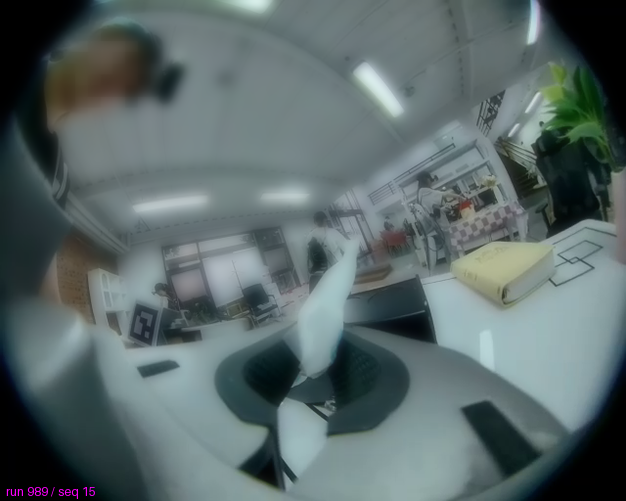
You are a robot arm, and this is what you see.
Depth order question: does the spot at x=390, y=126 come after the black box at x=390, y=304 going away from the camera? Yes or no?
Yes.
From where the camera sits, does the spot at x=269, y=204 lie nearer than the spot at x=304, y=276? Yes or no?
Yes.
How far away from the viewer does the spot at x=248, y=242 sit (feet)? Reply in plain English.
I'd say 14.1ft.
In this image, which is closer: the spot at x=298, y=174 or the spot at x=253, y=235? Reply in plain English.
It looks like the spot at x=298, y=174 is nearer.
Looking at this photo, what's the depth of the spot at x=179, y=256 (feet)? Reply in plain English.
I'd estimate 10.1ft.
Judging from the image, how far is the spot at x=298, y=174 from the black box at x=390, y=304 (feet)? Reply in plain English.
11.0ft or so.
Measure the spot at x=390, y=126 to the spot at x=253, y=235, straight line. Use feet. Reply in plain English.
About 14.5ft apart.
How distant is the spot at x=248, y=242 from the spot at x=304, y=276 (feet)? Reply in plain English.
Just about 6.7ft.
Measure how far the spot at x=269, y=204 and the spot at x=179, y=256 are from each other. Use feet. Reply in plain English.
~9.3ft
